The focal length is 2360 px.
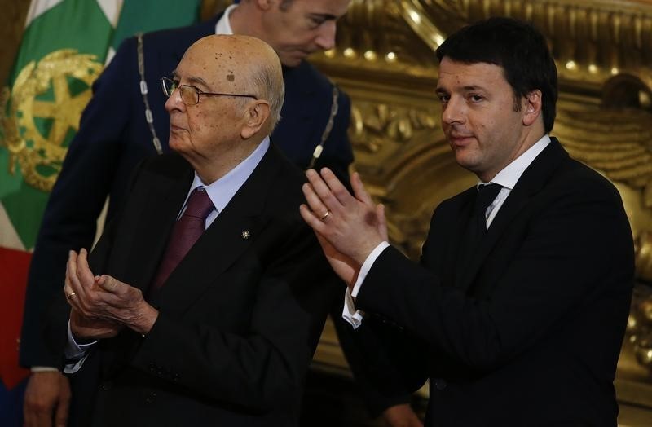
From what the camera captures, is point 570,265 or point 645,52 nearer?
point 570,265

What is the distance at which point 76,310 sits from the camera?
4781 millimetres

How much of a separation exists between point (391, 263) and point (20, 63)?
4.17 metres

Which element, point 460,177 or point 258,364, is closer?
point 258,364

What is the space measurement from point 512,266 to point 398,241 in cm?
326

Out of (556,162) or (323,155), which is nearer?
(556,162)

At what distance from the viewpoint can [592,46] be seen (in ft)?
24.0

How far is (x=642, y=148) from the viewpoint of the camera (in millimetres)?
7359

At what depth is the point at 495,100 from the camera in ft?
15.1

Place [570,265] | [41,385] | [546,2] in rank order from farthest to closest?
[546,2], [41,385], [570,265]

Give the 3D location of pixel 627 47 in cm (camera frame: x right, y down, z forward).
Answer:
(92, -51, 720)

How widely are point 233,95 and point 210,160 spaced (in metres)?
0.17

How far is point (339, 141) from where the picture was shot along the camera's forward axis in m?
6.96

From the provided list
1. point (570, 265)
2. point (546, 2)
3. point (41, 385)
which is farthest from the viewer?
point (546, 2)

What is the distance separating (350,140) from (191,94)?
303 cm

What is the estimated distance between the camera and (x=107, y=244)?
5.20 metres

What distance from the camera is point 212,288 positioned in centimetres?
482

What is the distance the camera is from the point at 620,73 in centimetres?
727

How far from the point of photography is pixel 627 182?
24.3 ft

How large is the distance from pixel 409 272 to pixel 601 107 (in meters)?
3.23

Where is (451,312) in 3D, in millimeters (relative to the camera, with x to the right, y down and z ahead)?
(227, 178, 4242)

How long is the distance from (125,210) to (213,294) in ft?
1.71

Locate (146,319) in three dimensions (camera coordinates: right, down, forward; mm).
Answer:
(-352, 208, 4613)
